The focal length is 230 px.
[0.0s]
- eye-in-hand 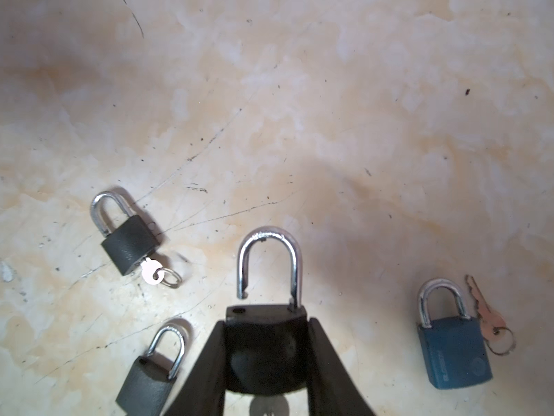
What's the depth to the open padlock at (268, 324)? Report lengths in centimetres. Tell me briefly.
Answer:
The camera is 8.6cm from the open padlock at (268, 324).
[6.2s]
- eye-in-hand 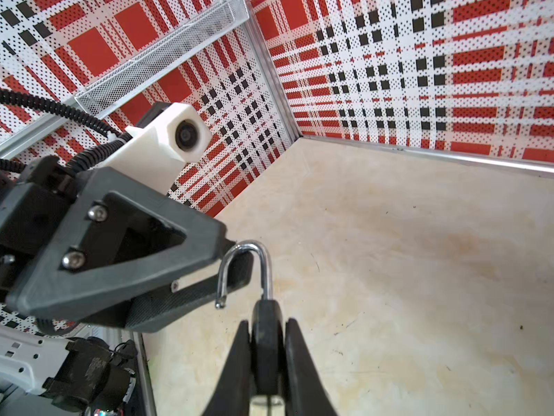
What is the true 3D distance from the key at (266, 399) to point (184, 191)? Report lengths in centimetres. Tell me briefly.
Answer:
My estimate is 72.5cm.
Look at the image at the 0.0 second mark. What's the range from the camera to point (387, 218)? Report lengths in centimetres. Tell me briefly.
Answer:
Looks like 17.8cm.
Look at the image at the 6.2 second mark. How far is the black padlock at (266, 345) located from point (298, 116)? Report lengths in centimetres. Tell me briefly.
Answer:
Approximately 84.2cm.
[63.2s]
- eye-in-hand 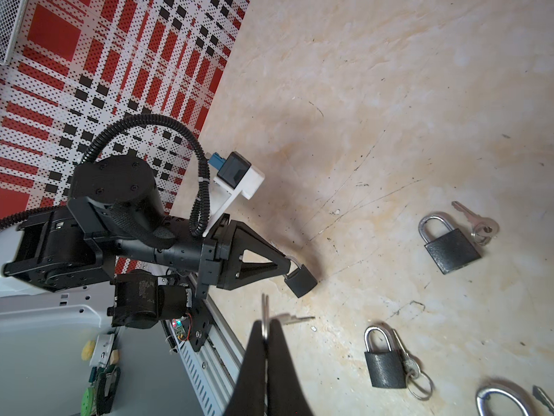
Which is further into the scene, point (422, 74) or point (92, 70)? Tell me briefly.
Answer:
I'd go with point (92, 70).
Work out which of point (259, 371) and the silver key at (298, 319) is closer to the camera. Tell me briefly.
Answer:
point (259, 371)
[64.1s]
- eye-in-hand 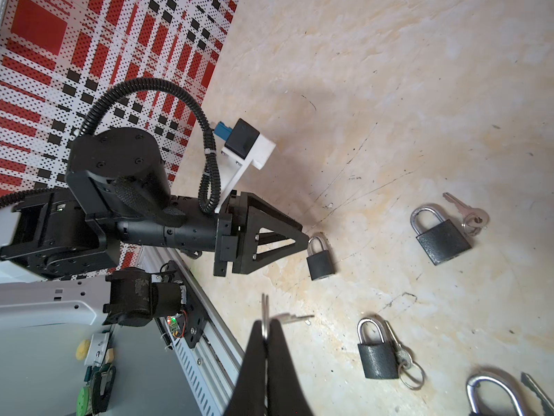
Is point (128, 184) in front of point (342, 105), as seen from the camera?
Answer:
Yep.
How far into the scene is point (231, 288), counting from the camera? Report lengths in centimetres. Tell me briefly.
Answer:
The depth is 40.6cm.
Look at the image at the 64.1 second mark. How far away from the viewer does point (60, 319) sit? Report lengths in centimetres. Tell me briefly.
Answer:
That's 32.3cm.
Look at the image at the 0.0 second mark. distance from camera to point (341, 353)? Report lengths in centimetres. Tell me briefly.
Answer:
17.0cm from the camera.
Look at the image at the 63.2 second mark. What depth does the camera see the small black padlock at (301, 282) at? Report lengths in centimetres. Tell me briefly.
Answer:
29.8cm, roughly.
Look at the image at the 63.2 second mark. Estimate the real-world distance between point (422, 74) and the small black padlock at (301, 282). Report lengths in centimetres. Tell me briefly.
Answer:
The distance is about 27.2cm.
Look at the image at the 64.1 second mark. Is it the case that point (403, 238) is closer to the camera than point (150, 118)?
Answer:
Yep.
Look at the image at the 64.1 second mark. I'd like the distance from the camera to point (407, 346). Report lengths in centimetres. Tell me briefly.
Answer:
I'd estimate 23.1cm.
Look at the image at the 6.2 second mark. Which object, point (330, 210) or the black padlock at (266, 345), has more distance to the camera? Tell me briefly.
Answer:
Point (330, 210), I'd say.
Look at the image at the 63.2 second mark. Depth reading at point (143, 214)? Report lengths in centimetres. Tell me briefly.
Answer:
Approximately 20.8cm.
